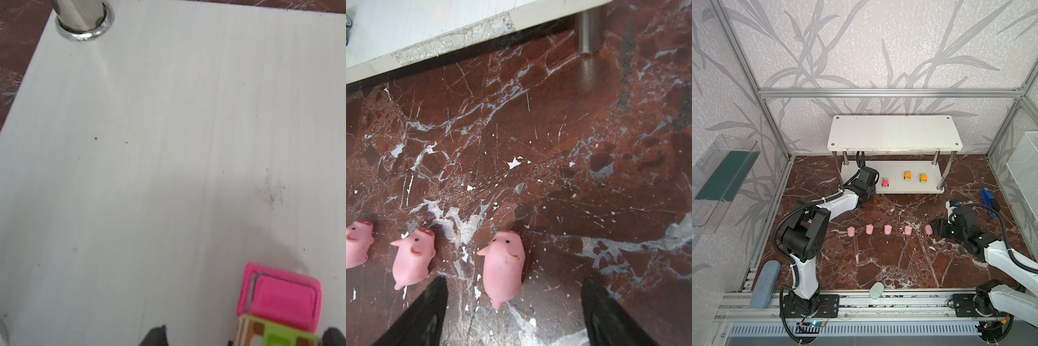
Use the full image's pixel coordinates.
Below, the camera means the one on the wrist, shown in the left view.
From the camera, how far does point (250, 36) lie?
16.9 cm

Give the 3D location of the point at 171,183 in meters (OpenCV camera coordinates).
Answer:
(0.001, 0.004, 0.146)

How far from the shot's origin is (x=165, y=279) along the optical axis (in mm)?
130

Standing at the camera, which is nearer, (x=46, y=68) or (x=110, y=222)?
(x=110, y=222)

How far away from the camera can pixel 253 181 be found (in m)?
0.138

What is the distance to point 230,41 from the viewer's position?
17.1 cm

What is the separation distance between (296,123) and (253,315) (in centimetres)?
9.1

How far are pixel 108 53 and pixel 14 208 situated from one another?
8.5 cm

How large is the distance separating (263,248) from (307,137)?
0.055m

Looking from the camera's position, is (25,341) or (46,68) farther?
(46,68)

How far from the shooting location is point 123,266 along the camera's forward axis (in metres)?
0.136

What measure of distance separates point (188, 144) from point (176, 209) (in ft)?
0.099

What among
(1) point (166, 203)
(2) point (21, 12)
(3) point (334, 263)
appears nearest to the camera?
(3) point (334, 263)

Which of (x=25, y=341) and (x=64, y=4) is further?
(x=64, y=4)

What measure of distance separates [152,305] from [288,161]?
0.268 feet

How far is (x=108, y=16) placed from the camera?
0.620ft

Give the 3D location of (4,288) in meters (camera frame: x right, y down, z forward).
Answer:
(-0.063, 0.042, 0.143)

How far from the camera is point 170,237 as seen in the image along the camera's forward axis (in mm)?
136

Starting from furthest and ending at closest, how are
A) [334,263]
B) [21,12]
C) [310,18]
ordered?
[21,12]
[310,18]
[334,263]

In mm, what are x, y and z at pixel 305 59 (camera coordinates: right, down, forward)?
(72, -58, 158)

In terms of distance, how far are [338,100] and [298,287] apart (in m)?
0.099

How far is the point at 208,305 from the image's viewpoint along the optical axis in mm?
123

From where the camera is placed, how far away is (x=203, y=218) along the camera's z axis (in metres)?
0.136
